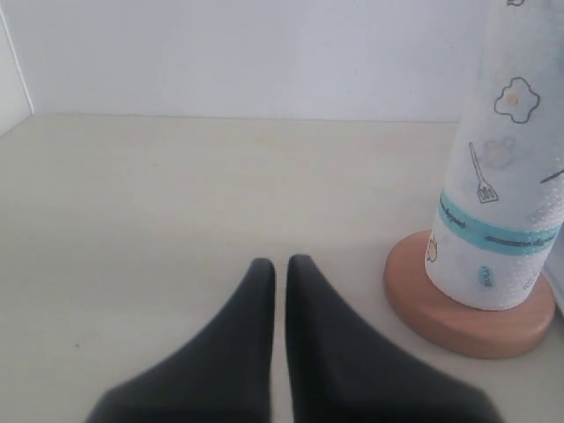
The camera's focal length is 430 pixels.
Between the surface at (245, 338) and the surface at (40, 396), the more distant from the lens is the surface at (40, 396).
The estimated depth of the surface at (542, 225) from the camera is 0.265 meters.
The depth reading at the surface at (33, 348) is 0.320 meters.
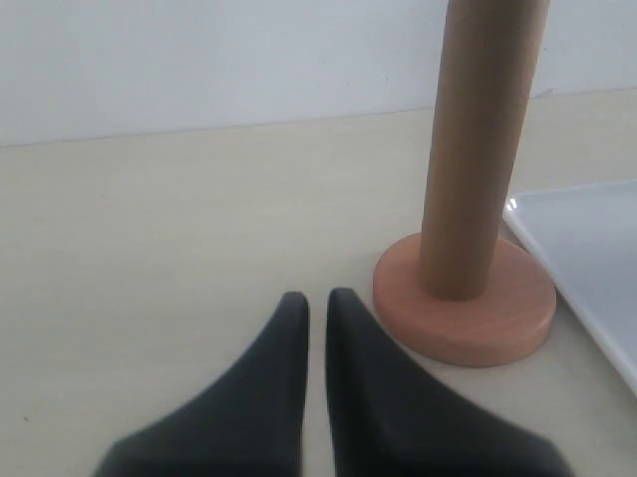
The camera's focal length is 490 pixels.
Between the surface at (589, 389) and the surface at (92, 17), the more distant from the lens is the surface at (92, 17).
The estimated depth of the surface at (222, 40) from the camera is 0.593 meters.
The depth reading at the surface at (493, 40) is 0.228 meters.
